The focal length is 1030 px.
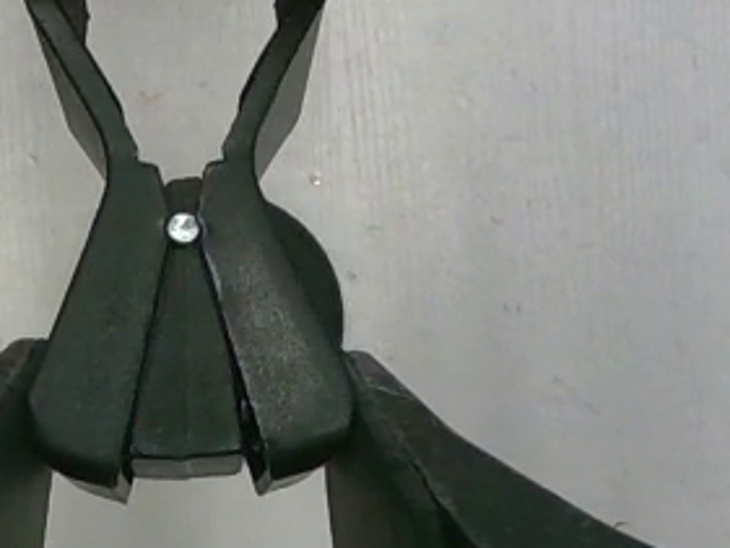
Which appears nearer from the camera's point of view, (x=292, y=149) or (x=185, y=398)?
(x=185, y=398)

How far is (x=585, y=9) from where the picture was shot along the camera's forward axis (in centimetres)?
44.9

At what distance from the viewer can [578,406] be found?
446 mm

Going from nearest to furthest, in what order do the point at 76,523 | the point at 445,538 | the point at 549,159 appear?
the point at 445,538 < the point at 76,523 < the point at 549,159

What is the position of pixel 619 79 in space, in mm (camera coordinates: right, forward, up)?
(106, 451, 83)

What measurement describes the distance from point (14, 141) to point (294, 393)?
33.9 centimetres

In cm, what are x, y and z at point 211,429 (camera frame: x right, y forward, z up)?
(-1.8, 11.6, -1.8)

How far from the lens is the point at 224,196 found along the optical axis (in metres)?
0.129

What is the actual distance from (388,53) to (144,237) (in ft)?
1.077

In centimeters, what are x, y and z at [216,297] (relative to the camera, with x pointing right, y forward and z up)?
(-1.8, 12.2, -0.3)

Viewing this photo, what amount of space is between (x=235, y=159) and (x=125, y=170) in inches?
0.57

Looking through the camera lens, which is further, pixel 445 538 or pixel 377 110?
pixel 377 110

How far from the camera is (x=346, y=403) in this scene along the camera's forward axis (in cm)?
12.0

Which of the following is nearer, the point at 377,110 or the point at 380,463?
the point at 380,463

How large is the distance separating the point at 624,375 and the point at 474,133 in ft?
0.390

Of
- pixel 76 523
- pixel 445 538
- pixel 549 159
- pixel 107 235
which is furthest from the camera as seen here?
pixel 549 159

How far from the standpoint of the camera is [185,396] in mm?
117

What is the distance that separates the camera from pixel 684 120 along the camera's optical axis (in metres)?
0.454

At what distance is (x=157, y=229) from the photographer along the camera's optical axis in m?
0.125

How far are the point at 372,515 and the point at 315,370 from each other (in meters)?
0.018

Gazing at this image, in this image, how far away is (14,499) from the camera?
11.2cm

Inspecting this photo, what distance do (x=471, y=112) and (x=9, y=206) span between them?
0.655 ft

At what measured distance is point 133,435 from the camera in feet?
0.374
